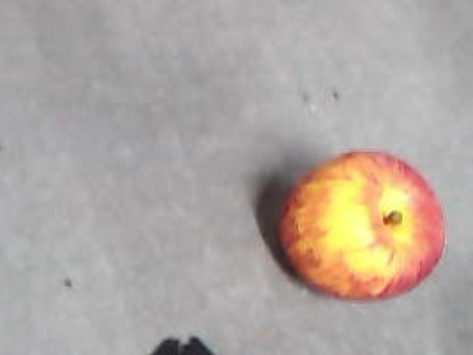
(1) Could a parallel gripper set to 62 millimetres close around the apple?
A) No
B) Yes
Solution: A
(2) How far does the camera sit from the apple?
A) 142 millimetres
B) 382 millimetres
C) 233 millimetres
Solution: B
